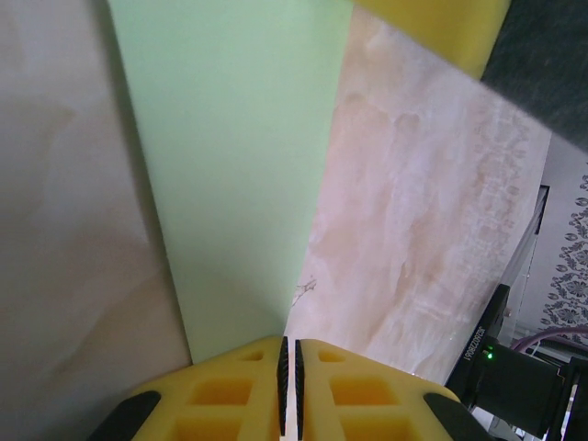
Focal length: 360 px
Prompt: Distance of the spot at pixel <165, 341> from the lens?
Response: 69 millimeters

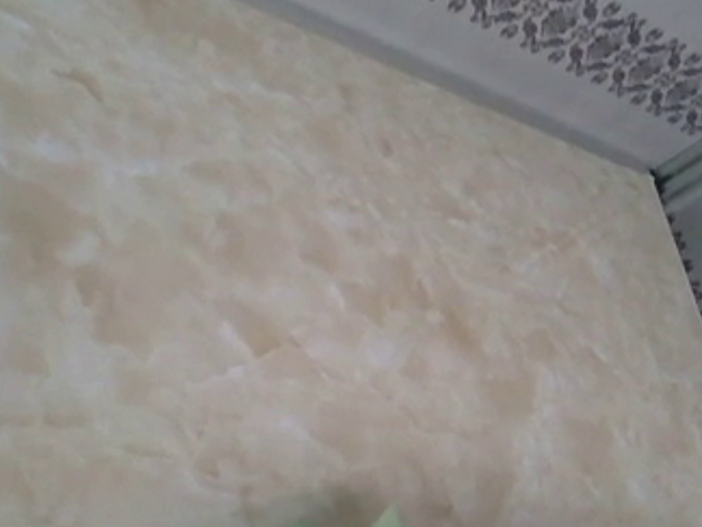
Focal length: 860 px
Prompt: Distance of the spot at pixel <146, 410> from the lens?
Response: 387 millimeters

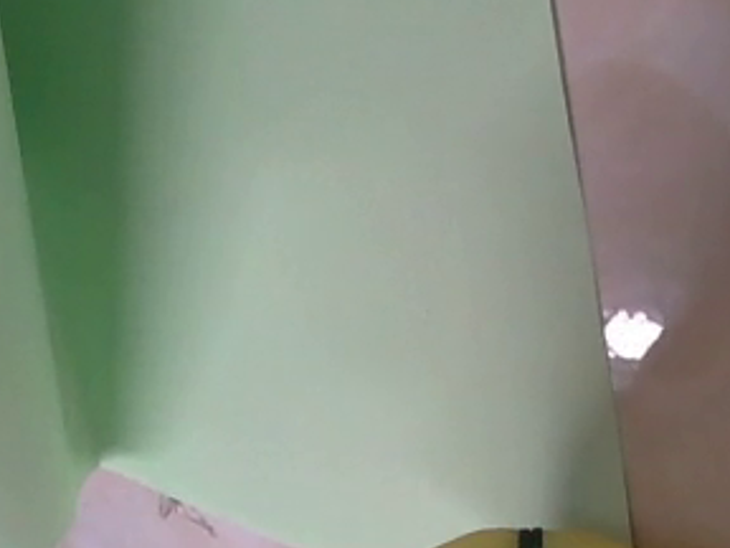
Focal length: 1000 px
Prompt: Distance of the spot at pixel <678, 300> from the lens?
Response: 77 millimeters

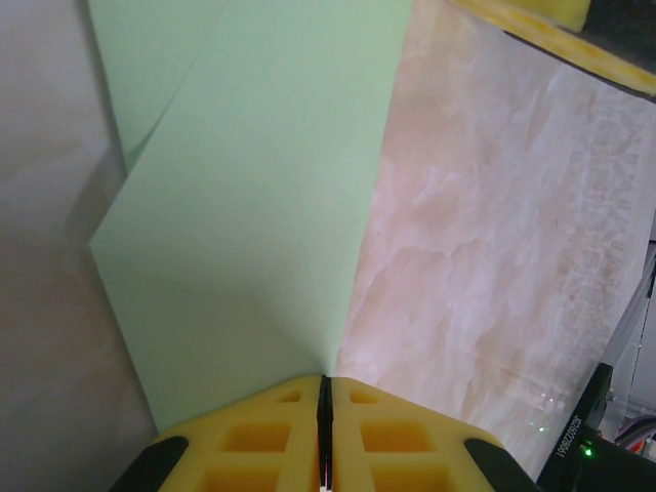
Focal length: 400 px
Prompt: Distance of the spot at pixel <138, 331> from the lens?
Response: 63 millimeters

